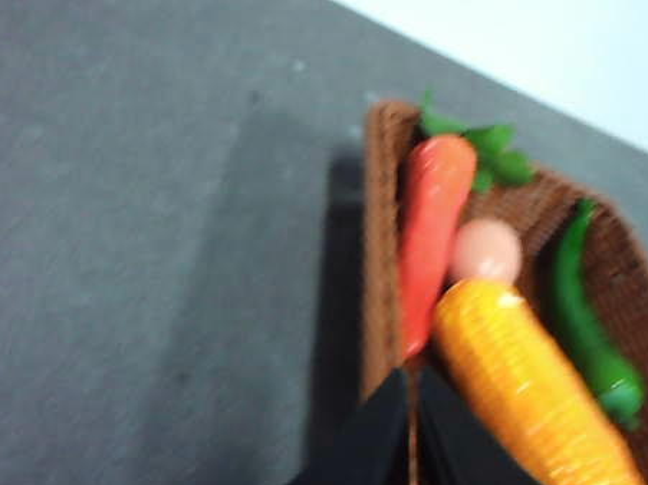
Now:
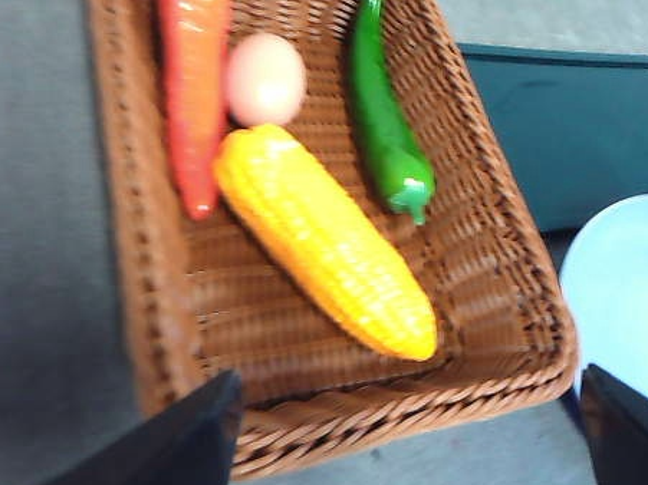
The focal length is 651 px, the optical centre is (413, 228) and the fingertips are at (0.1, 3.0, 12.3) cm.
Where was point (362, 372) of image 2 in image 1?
out of view
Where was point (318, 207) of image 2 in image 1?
[541, 363]
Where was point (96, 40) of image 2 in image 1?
[369, 173]
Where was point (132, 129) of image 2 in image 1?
[389, 241]
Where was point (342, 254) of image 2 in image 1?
[563, 418]
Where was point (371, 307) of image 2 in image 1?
out of view
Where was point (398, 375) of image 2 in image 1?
out of view
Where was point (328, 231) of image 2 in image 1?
[550, 389]
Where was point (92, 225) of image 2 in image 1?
[303, 338]
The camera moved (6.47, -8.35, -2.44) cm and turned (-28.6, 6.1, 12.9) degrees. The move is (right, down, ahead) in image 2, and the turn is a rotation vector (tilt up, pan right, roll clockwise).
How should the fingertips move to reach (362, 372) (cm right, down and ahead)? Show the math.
In image 1: out of view, so can't triangulate
Estimated depth ≈ 31.9 cm
Right of the camera = (x − centre x) × depth ÷ focal length = (362 − 413) × 31.9 ÷ 651 = -2.5 cm
Down from the camera = (y − centre y) × depth ÷ focal length = (372 − 228) × 31.9 ÷ 651 = 7.1 cm
Offset = (right, down, depth) − fingertips = (-2.5, 7.1, 31.9) − (0.1, 3.0, 12.3) = (-2.6, 4.1, 19.6) cm
Between the fingers? no
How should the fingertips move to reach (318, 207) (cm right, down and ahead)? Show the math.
In image 1: (541, 363)
Lens distortion: small
With the camera's turn undone = (541, 363) rotated by (28.6, -6.1, -12.9) degrees = (462, 8)
Parallax in y = 8 − 207 = -199 px
Pixels from centre = 8 − 228 = -220 px
Depth = (focal length × move down − pixels from centre × move ahead) ÷ parallax = (651 × (-8.35) − (-220) × (-2.44)) ÷ (-199) = (-5435.85 − 536.8) ÷ (-199) = -5972.65 ÷ (-199) = 30.0 cm
Right of the camera = (x − centre x) × depth ÷ focal length = (318 − 413) × 30.0 ÷ 651 = -4.4 cm
Down from the camera = (y − centre y) × depth ÷ focal length = (207 − 228) × 30.0 ÷ 651 = -1.0 cm
Offset = (right, down, depth) − fingertips = (-4.4, -1.0, 30.0) − (0.1, 3.0, 12.3) = (-4.5, -4.0, 17.7) cm
Between the fingers? no
